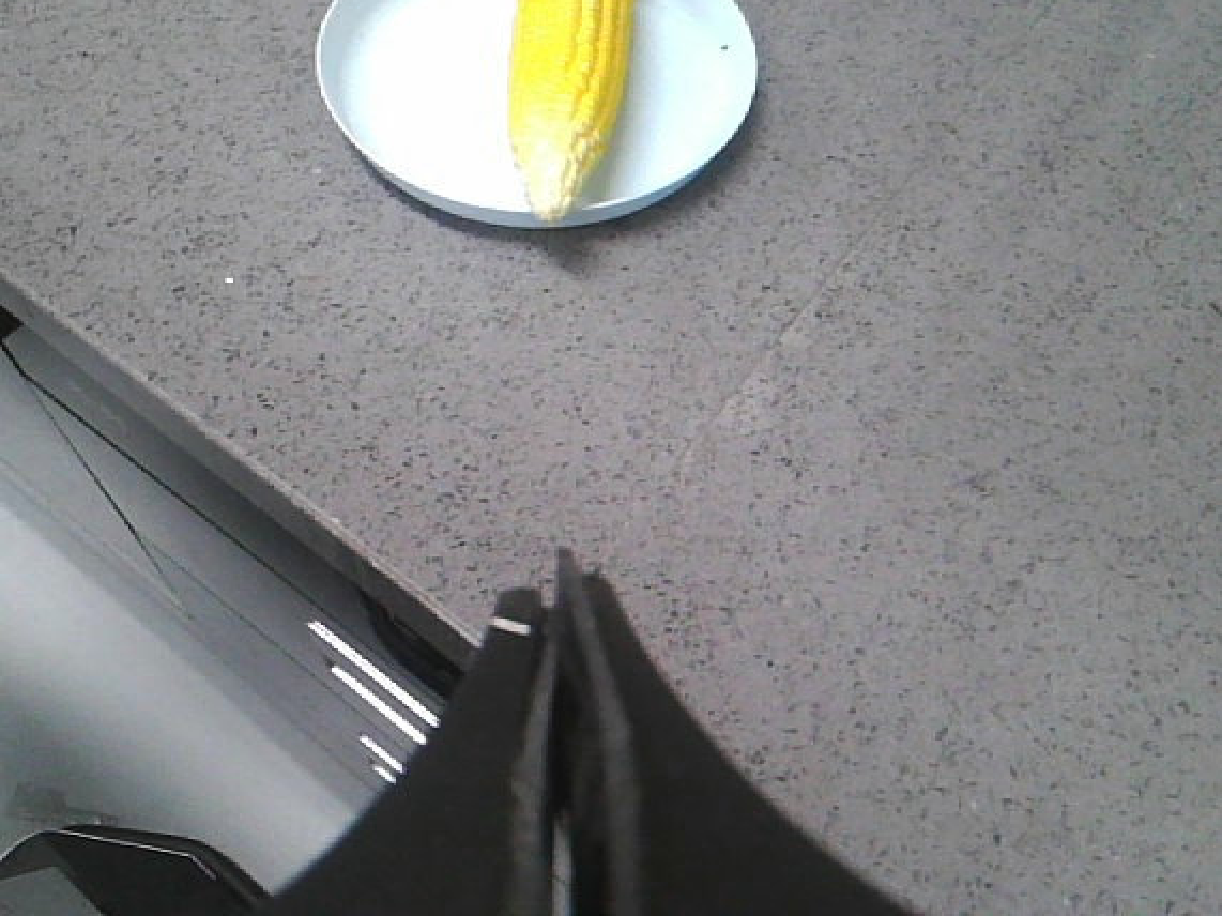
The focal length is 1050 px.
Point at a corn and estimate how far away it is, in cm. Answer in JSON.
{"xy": [574, 18], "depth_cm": 40.7}
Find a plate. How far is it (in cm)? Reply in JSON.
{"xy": [411, 48], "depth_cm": 46.5}
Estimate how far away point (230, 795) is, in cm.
112.9
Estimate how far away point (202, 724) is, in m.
1.168
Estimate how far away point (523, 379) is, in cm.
37.7
